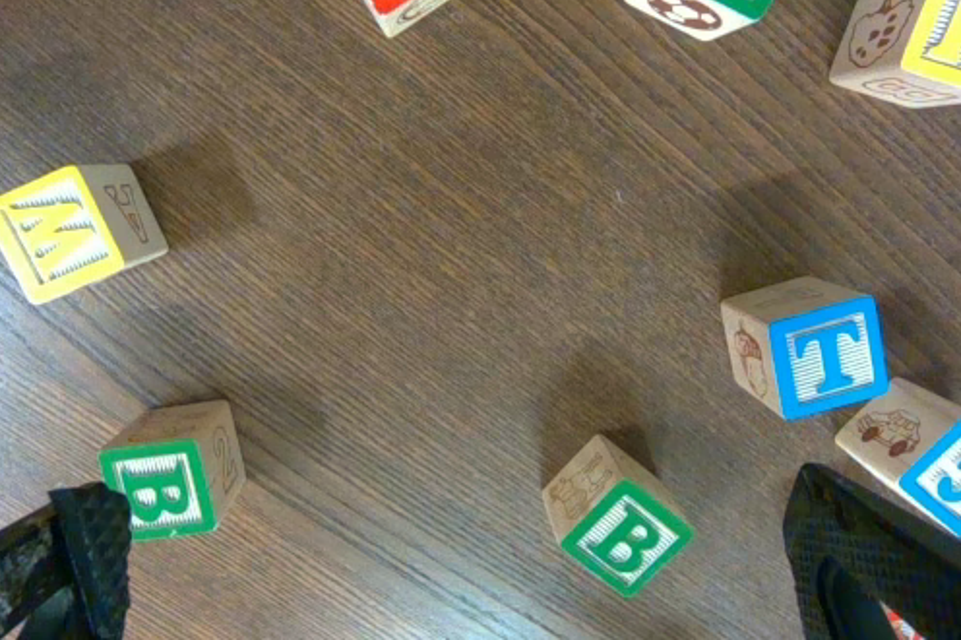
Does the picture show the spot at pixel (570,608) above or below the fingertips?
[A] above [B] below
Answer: [B]
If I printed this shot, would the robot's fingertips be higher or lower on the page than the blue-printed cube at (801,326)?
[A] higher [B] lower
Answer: [B]
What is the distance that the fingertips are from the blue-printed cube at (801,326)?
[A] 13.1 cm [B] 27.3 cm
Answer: [A]
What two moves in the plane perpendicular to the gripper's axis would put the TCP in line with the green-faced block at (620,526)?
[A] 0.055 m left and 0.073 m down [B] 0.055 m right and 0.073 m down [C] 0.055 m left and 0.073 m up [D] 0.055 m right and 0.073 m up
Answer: [B]
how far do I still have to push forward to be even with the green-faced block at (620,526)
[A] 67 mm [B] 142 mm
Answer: [A]
